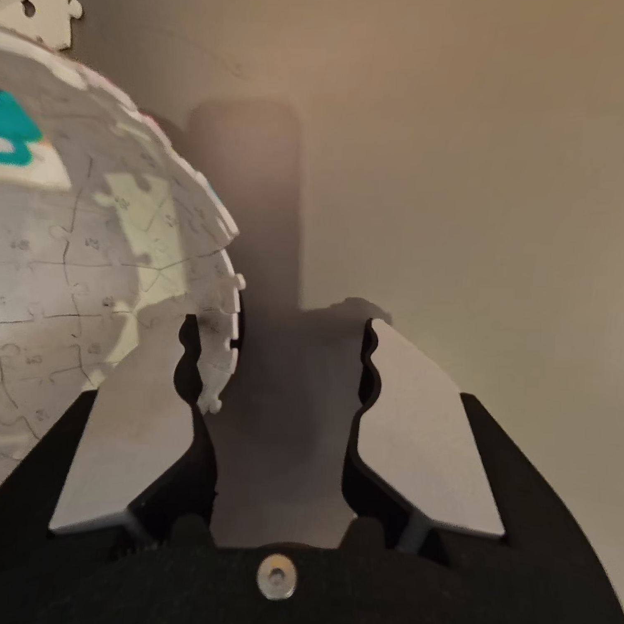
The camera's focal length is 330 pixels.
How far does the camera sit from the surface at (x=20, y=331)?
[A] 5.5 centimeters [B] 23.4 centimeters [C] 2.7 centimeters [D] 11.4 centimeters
D
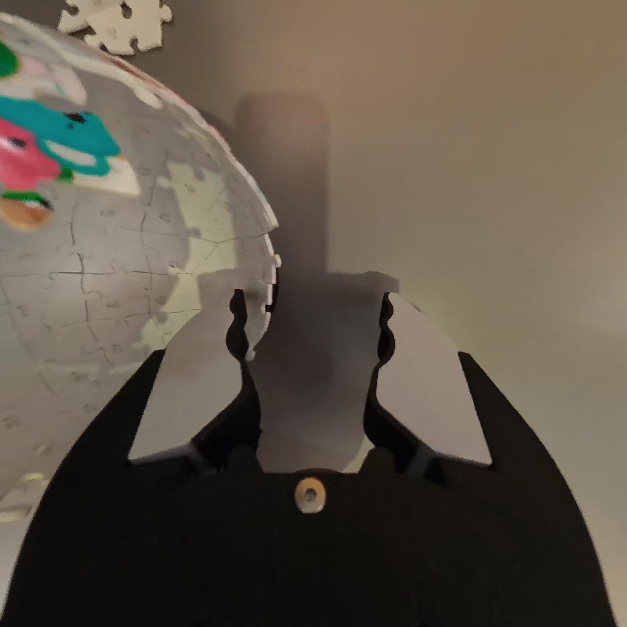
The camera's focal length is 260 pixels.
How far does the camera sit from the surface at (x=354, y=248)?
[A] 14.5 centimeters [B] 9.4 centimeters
A
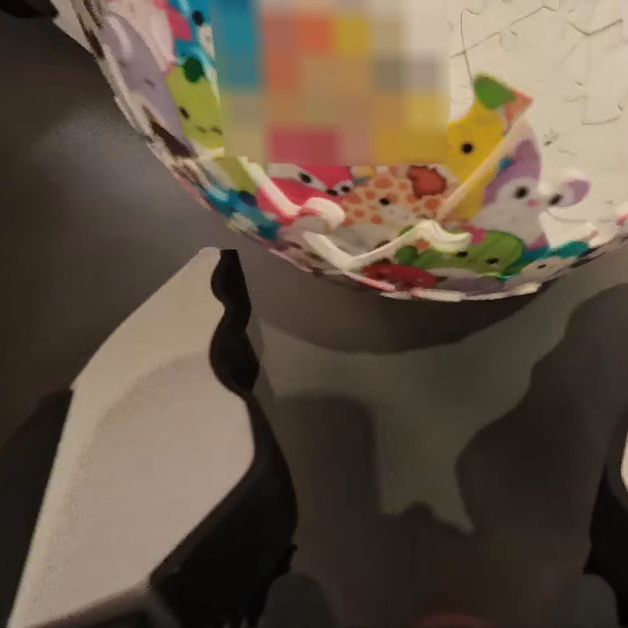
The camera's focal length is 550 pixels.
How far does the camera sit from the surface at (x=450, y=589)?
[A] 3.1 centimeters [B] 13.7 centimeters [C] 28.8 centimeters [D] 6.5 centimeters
B
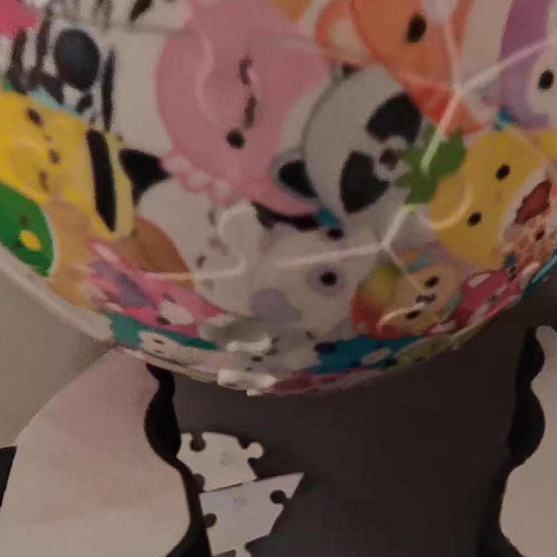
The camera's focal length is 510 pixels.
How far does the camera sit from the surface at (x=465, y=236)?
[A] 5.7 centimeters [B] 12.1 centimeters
A
